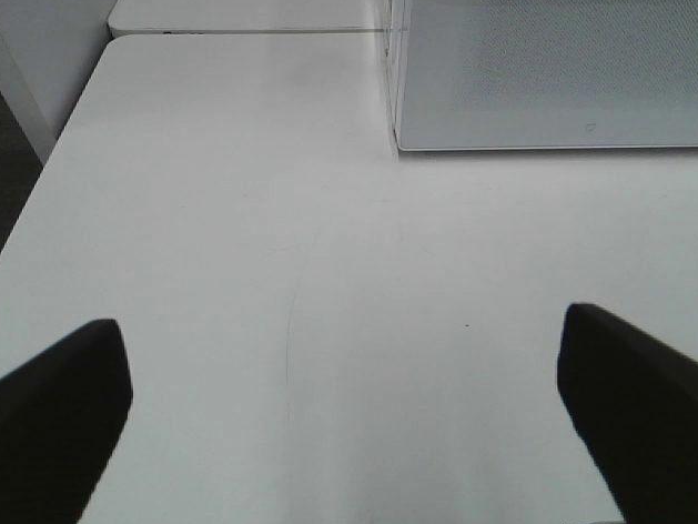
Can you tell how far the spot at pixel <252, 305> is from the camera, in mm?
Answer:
Maybe 431 mm.
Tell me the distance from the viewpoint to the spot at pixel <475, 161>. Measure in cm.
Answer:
Maybe 53.2 cm.
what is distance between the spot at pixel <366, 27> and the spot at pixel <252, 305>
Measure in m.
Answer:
It comes to 0.445 m.
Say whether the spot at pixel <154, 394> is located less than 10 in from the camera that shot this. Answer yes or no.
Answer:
No
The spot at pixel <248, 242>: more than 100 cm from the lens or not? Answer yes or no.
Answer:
No
